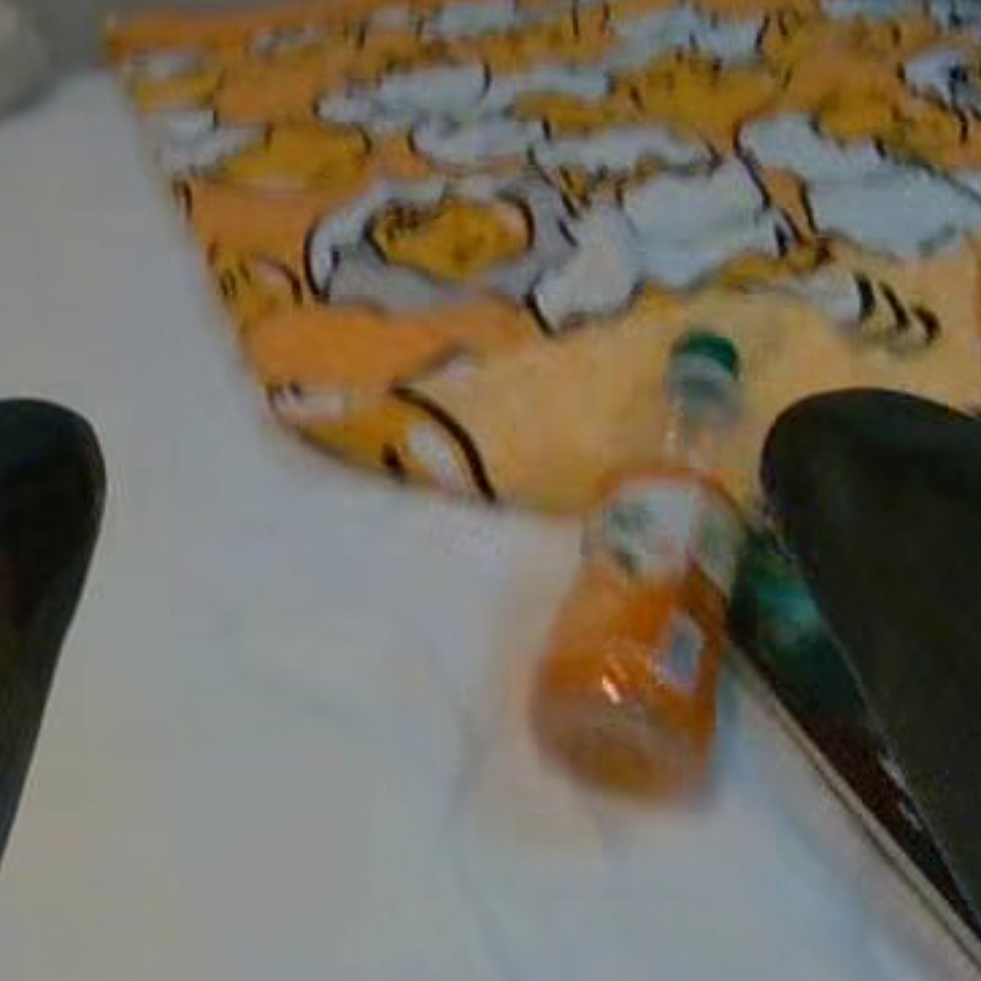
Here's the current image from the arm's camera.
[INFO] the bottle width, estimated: 5 cm
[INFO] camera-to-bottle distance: 31 cm
